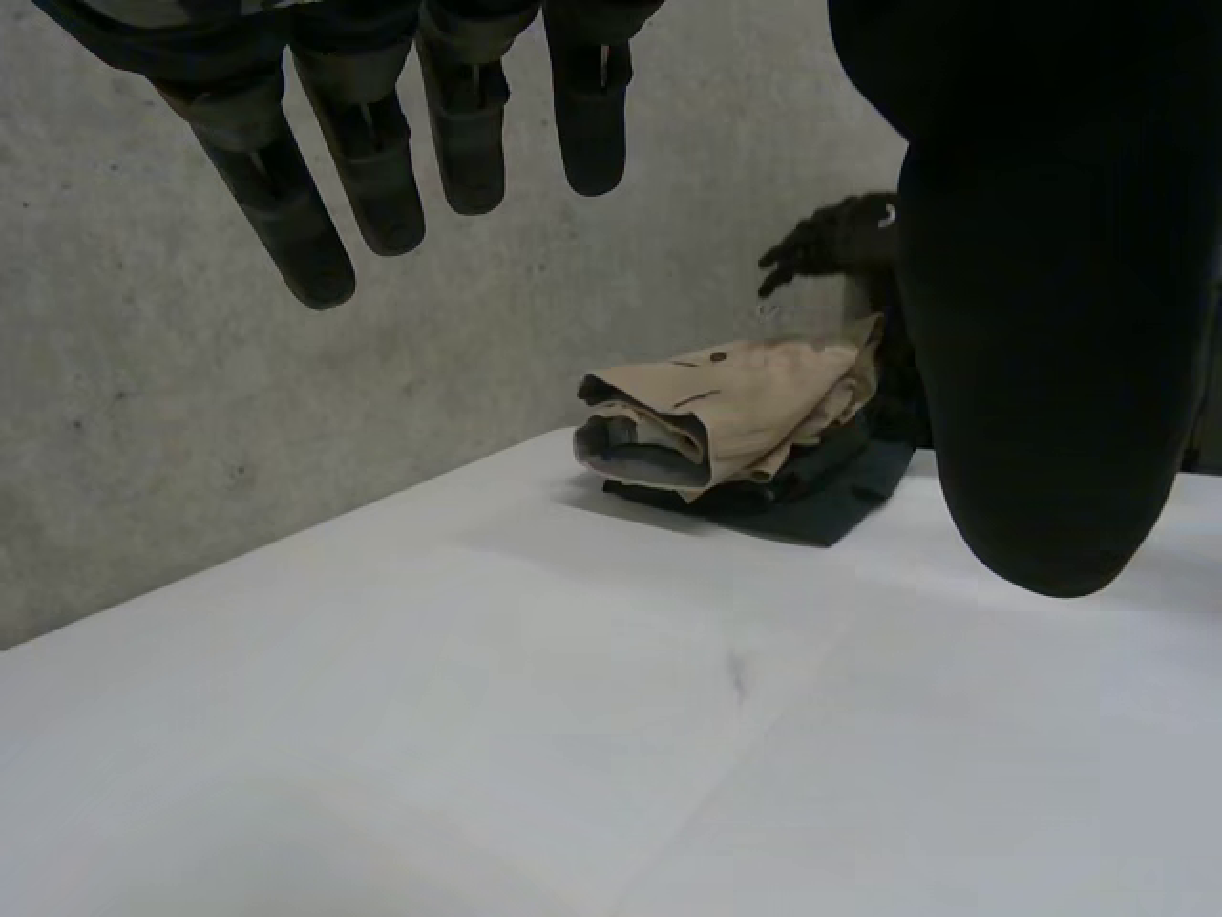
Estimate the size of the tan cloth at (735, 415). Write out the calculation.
Physical size ~ 27.2 cm
Edges: (574, 449), (875, 386)
Size in pixels = sqrt((875 - 574)**2 + (449 - 386)**2) = 308 px
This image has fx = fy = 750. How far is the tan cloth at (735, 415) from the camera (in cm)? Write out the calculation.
Depth = focal length * physical size / size in pixels = 750 * 27.2 / 308 = 66.2 cm
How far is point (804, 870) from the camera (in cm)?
28.4
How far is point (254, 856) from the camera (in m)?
0.32
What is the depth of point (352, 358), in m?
0.77
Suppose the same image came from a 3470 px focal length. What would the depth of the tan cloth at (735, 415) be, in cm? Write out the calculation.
Depth = focal length * physical size / size in pixels = 3470 * 27.2 / 308 = 306.4 cm
